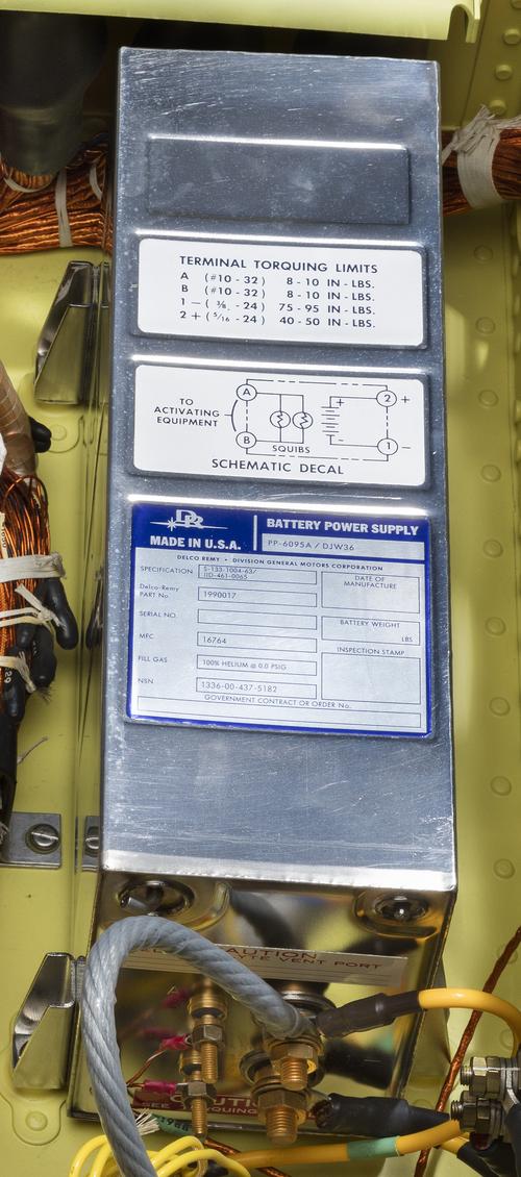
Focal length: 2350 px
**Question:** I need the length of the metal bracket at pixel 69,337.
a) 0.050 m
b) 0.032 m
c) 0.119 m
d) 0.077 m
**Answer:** a)

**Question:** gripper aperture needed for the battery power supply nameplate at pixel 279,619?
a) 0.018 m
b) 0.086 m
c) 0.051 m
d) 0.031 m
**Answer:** b)

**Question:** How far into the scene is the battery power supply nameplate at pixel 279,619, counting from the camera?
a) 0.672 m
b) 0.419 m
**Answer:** a)

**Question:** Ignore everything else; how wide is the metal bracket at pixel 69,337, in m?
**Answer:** 0.019 m.

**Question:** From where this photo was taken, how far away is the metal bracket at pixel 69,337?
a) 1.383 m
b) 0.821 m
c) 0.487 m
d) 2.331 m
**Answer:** b)

